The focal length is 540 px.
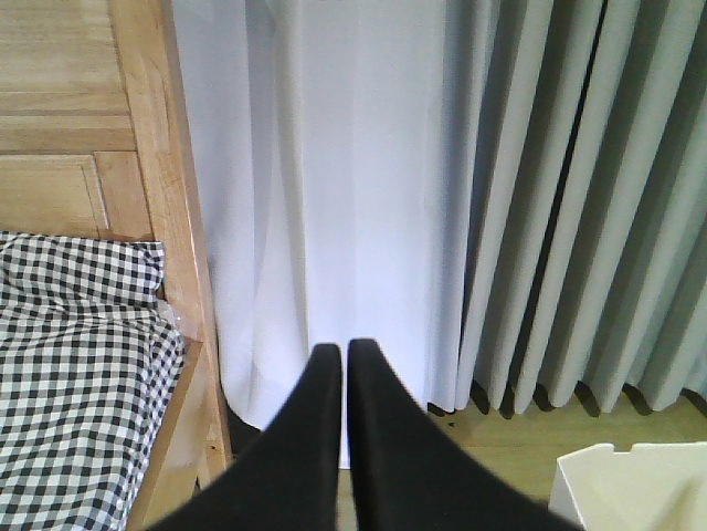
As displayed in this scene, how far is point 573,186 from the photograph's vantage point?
1.028m

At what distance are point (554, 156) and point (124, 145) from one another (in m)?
0.734

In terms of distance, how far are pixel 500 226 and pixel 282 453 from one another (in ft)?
3.477

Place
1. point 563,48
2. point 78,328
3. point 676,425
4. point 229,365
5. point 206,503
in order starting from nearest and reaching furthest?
1. point 206,503
2. point 78,328
3. point 563,48
4. point 229,365
5. point 676,425

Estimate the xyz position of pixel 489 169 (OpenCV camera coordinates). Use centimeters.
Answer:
(27.7, -13.7, 103.8)

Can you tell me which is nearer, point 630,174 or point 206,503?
point 206,503

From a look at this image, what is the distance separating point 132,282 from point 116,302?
3.7 centimetres

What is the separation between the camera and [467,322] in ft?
3.918

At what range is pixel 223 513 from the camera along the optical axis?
6.1cm

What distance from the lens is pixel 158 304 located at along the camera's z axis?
0.885 metres

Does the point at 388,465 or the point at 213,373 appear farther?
the point at 213,373

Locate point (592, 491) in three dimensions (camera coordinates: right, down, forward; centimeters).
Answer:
(32.5, 32.6, 72.4)

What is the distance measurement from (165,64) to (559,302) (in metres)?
0.957

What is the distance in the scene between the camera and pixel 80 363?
0.699 m

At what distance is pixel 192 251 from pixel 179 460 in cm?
31.3

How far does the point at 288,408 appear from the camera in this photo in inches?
3.52

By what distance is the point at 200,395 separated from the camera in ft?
3.094

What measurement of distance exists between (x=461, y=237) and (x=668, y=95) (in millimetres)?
435

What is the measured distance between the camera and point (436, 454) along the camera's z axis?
76 mm

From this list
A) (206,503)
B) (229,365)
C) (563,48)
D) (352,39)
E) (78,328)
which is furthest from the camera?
(229,365)

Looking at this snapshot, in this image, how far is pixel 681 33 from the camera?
912mm

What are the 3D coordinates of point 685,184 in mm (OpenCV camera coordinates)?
(643, -109, 1042)

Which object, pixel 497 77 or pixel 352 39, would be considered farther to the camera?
pixel 497 77
